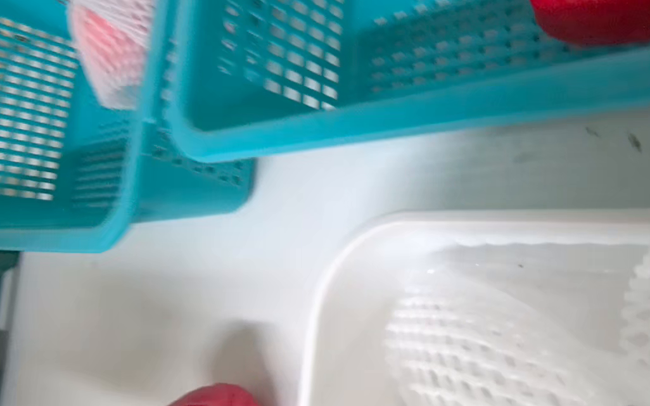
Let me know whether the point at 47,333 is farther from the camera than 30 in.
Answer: no
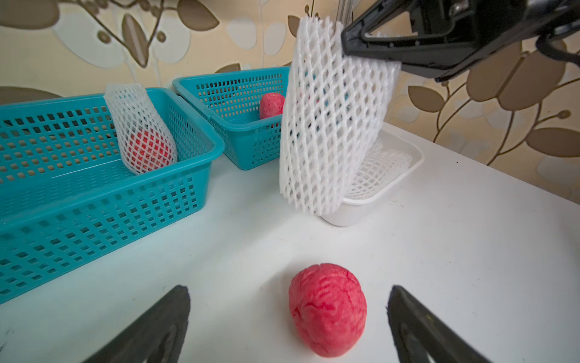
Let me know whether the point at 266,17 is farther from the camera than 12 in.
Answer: yes
